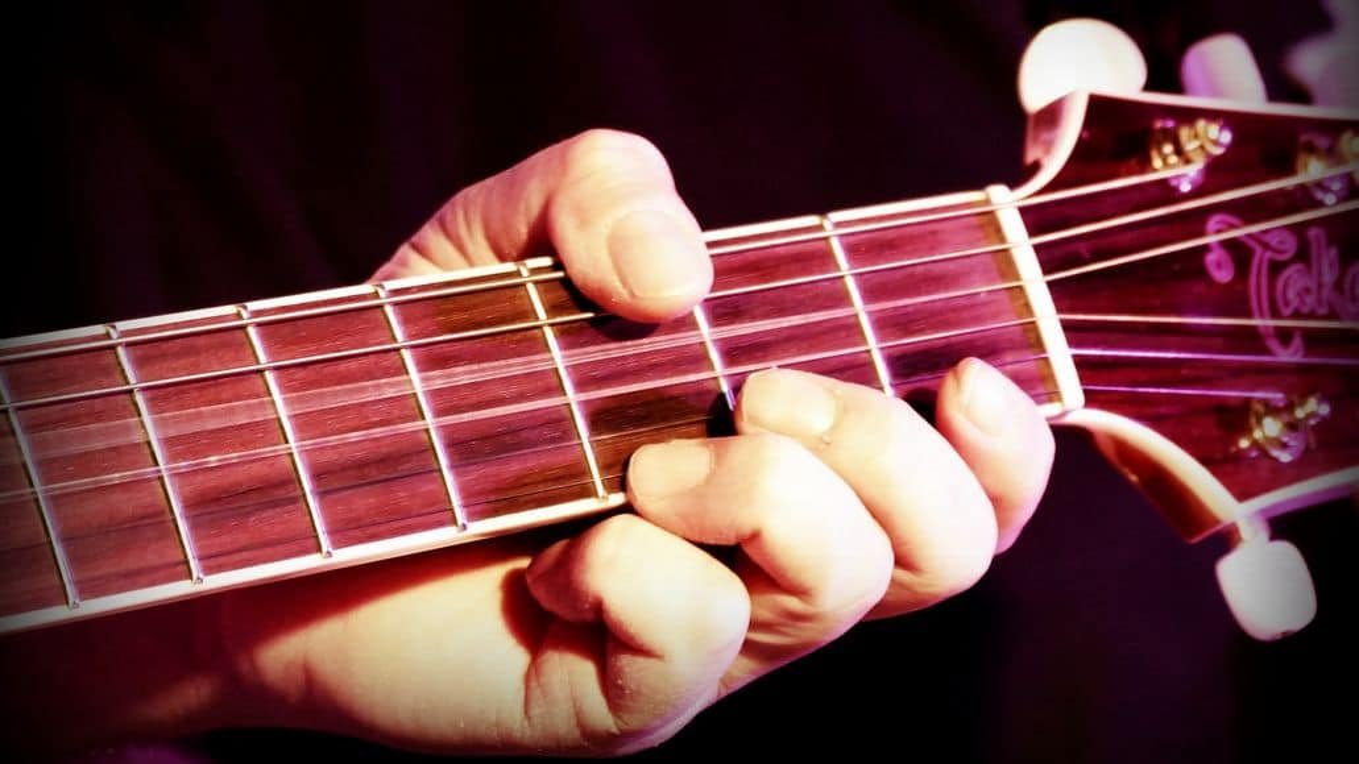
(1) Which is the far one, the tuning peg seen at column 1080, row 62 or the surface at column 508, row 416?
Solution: The tuning peg seen at column 1080, row 62.
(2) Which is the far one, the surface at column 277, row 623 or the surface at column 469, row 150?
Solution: The surface at column 469, row 150.
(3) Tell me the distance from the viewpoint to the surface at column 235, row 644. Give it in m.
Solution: 0.173 meters.
